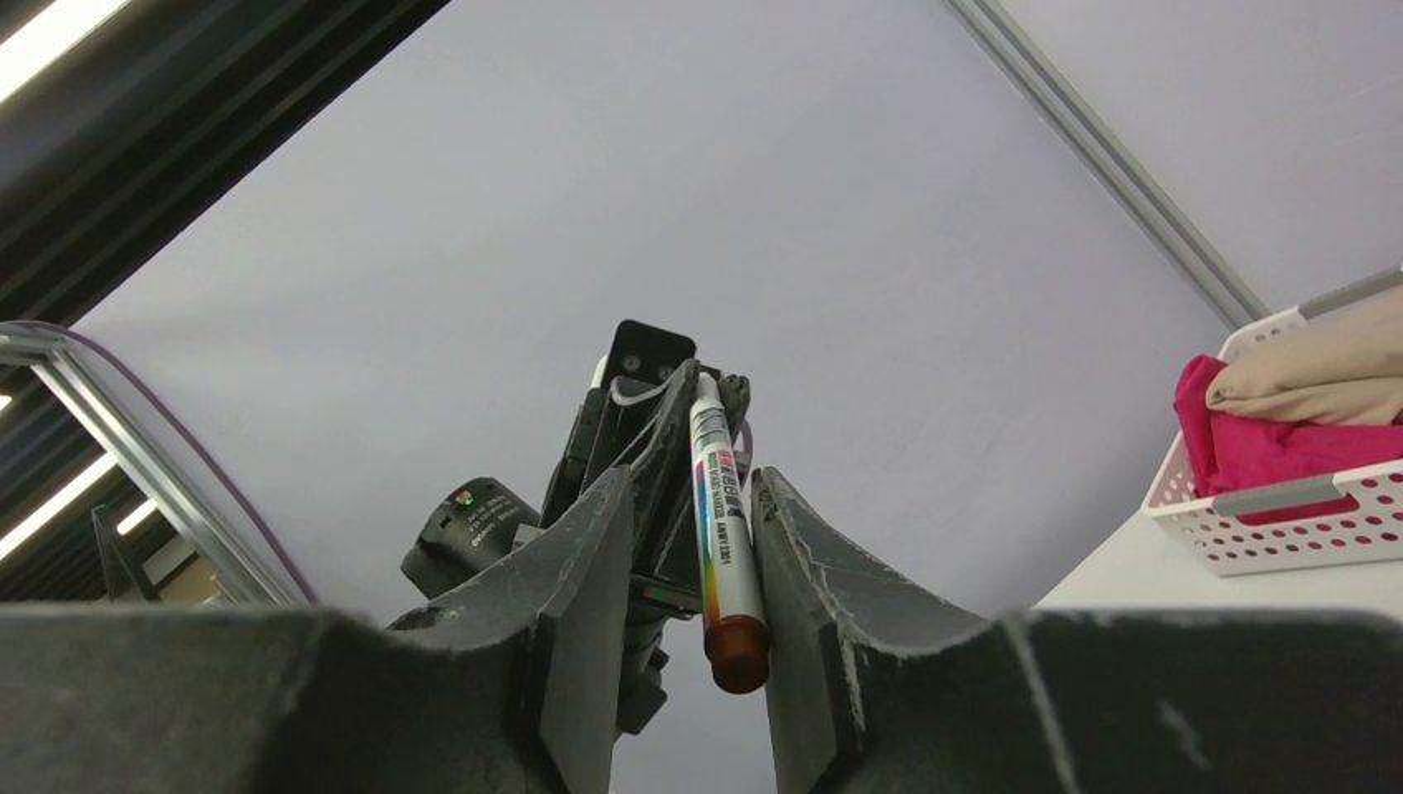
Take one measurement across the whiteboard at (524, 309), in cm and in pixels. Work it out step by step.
Actual span: about 122.8 cm
Edge pixels: (90, 315), (1198, 300)
Apparent span = sqrt((1198 - 90)^2 + (315 - 300)^2) = 1108 px
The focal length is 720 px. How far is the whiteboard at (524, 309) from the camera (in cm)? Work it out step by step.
Depth = focal length * actual span / apparent span = 720 * 122.8 / 1108 = 79.8 cm
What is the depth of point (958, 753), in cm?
4.1
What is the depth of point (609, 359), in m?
0.344
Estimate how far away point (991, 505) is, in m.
0.803
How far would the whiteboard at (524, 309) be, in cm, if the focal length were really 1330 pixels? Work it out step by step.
Depth = focal length * actual span / apparent span = 1330 * 122.8 / 1108 = 147.4 cm
